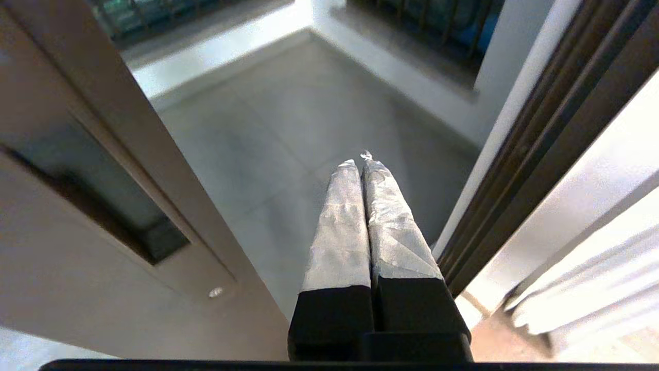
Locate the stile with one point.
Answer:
[134, 169]

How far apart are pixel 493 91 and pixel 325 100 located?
0.834 metres

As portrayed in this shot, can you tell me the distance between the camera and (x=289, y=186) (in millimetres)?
1451

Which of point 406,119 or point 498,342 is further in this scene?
point 406,119

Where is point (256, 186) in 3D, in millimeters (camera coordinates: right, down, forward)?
(-314, -22, 1453)

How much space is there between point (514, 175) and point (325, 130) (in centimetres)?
109.6

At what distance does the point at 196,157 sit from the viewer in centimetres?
154.7

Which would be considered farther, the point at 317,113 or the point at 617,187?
the point at 317,113

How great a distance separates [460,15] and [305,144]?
83.0 cm

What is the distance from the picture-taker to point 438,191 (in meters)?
1.417

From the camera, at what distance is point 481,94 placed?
123.0 centimetres

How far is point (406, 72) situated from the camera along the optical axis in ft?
4.860

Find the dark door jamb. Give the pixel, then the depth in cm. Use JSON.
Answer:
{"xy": [540, 154], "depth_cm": 57.5}

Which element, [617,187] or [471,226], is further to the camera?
[471,226]

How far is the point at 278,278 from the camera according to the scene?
48.16 inches

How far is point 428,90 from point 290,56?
898mm

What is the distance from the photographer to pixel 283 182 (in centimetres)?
146.2

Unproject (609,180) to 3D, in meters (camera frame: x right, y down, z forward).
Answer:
(0.448, -0.019, 0.528)

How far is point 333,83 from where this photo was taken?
1818 mm
